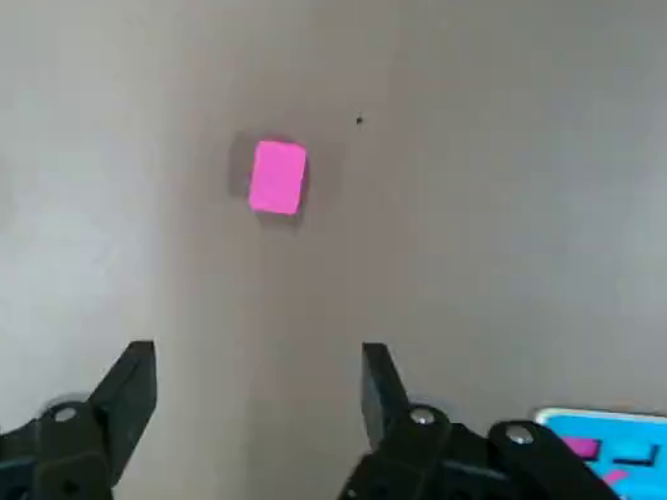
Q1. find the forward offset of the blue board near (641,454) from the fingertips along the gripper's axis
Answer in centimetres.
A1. 10.9

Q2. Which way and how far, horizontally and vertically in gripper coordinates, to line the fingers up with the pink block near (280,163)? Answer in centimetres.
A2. right: 0.4 and up: 5.7

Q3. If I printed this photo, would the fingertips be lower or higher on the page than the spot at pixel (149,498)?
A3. higher

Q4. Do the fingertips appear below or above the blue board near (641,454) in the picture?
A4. above

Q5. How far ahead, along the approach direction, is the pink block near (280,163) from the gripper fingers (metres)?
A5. 0.085

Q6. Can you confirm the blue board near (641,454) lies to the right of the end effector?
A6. yes

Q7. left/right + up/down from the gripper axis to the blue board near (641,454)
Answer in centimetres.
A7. right: 20.4 and down: 10.5

